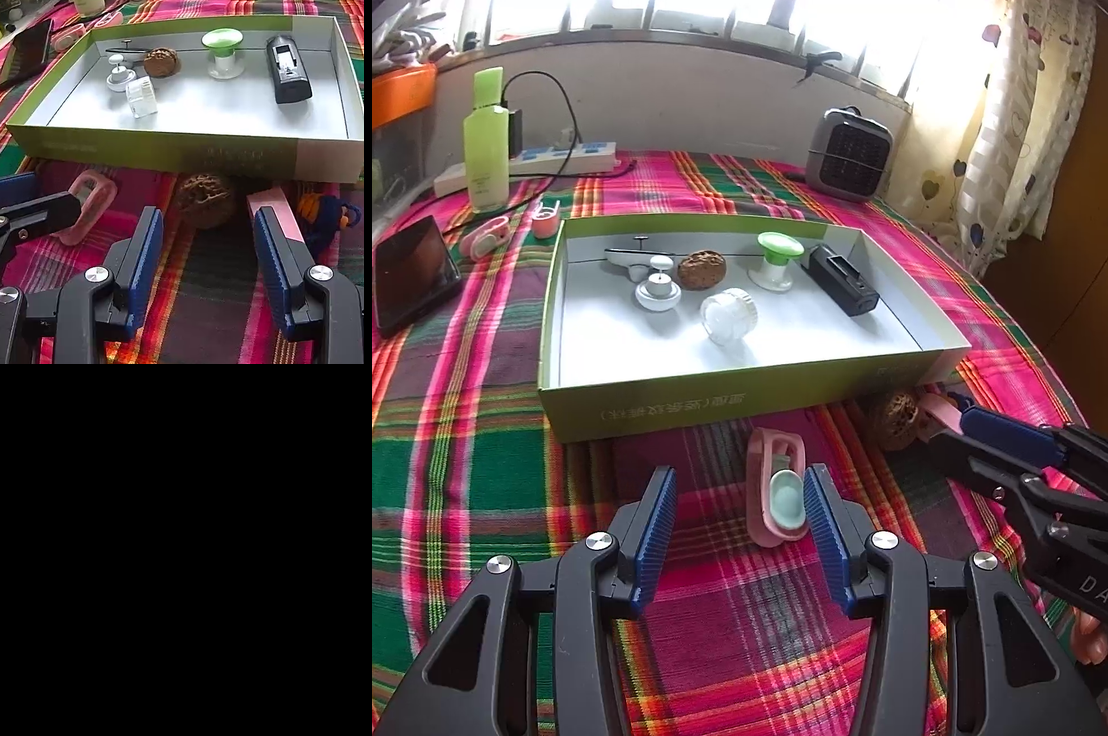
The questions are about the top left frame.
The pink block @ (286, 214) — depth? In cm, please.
~13.2 centimetres.
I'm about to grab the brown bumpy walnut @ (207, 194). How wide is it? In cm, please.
~3.0 centimetres.
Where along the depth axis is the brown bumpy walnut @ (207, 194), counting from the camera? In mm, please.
~144 millimetres.
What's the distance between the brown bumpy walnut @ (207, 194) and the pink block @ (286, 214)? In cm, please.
~3.8 centimetres.
